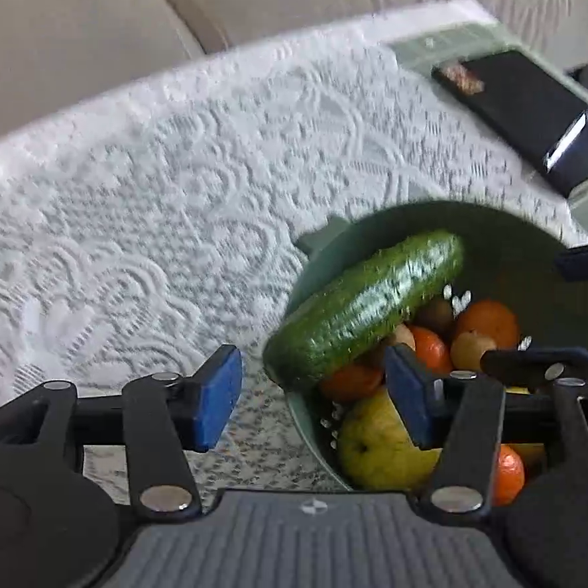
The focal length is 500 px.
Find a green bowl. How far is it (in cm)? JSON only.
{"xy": [510, 253], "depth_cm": 30.2}
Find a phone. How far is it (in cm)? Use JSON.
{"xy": [559, 130], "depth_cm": 44.7}
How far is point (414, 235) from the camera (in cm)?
28.7
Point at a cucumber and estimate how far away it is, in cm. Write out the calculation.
Pixel: (360, 307)
Edges: (341, 275), (385, 335)
Size in the image = sqrt((385 - 341)^2 + (335 - 275)^2) = 74 px
Actual size: about 3.6 cm
Distance = focal length * actual size / size in the image = 500 * 3.6 / 74 = 24.3 cm
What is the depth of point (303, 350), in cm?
20.7
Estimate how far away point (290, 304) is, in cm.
24.7
